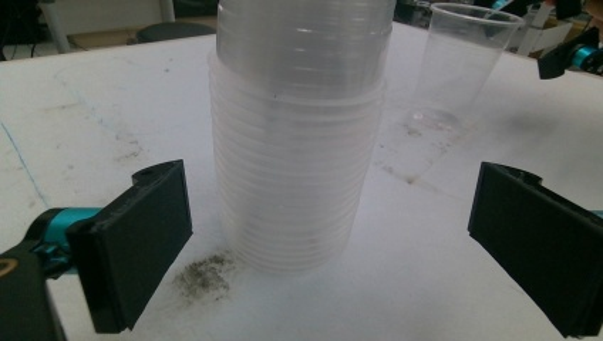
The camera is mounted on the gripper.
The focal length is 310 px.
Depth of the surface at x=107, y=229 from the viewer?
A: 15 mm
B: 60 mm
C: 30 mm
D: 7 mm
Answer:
B
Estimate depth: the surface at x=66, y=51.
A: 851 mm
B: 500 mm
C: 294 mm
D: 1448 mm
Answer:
D
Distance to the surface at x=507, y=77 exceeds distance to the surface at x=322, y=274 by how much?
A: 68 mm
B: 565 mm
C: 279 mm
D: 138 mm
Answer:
C
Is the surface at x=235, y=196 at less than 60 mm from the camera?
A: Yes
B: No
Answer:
B
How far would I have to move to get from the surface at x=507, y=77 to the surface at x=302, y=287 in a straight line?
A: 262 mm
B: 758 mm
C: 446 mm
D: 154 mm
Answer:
C
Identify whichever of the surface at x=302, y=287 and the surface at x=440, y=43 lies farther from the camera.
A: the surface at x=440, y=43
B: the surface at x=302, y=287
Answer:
A
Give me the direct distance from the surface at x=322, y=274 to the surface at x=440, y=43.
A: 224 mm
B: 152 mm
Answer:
A
